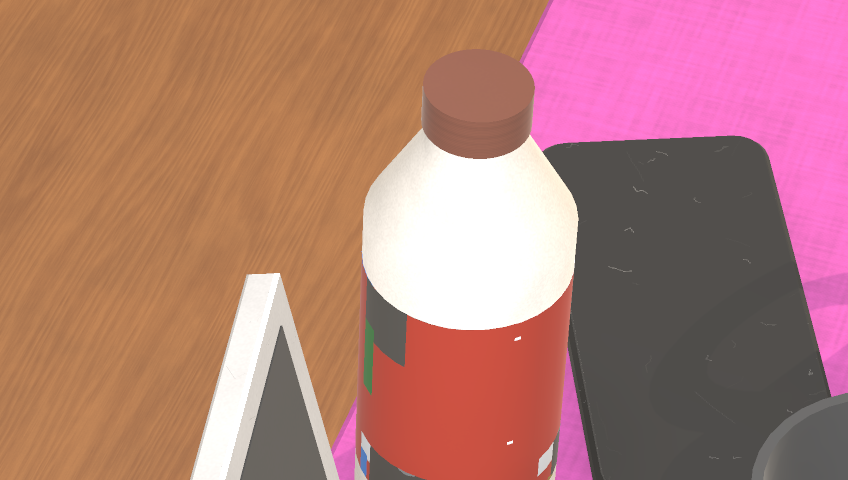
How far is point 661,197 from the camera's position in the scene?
1149 millimetres

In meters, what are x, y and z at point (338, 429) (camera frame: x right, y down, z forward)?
(-0.049, 0.109, 2.068)

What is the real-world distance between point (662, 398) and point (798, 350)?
0.048 metres

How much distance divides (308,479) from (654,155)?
13.67 inches

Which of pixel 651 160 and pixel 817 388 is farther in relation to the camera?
pixel 651 160

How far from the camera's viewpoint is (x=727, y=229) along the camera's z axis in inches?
44.87

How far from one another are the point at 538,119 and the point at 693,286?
3.85 inches

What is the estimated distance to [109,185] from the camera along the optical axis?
2.211 m

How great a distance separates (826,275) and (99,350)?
102.2cm

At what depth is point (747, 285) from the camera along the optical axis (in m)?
1.121

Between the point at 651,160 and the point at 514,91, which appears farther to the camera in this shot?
the point at 651,160

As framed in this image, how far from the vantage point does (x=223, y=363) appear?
807mm

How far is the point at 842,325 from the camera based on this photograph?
1122 millimetres

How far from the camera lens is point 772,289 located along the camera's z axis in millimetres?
1120

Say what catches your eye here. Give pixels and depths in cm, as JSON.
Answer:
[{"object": "bottle", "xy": [465, 288], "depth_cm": 97.2}]

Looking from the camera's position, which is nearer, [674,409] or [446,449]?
[446,449]

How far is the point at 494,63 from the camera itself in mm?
968

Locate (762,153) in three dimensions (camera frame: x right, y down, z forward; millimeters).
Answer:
(110, -28, 1167)
